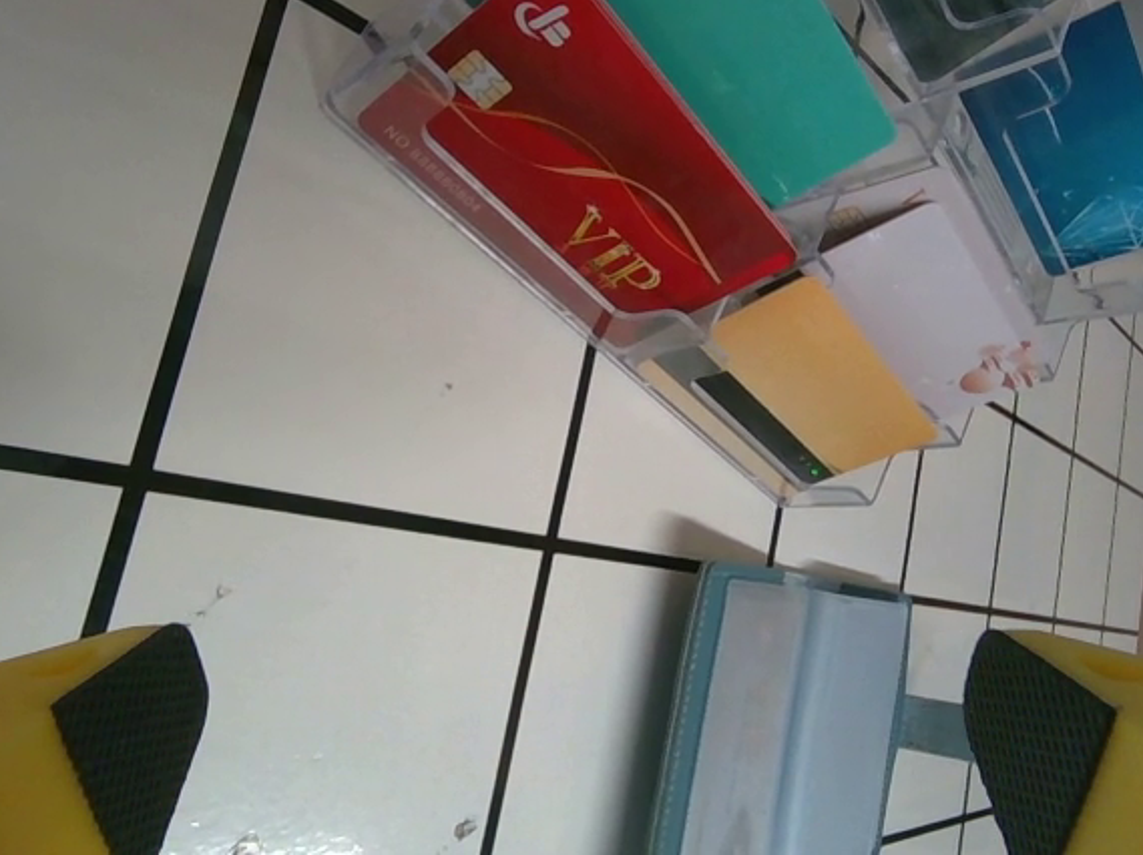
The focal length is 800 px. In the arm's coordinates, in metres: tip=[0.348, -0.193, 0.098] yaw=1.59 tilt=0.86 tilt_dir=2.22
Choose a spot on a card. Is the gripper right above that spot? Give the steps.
Card: at (569, 127)
Where the gripper would land: (280, 549)
Gap right in the picture ≈ 0.045 m
Gap up in the picture ≈ 0.085 m
Picture right, in the arm's axes = (cos(yaw), sin(yaw)) = (cos(1.59), sin(1.59)) = (-0.019, 1.000)
Picture up, in the arm's axes = (-sin(yaw), cos(yaw)) = (-1.000, -0.019)
Move = gap right * picture right + gap up * picture up = 0.045 * (-0.019, 1.000) + 0.085 * (-1.000, -0.019) = (-0.086, 0.043) m
Goal = tip + move = (0.348, -0.193) + (-0.086, 0.043) = (0.262, -0.150) m
Length of the move = sqrt((-0.086)^2 + 0.043^2) = 0.096 m
Lined up (within 0.02 m)? 0.096 >= 0.02, so no
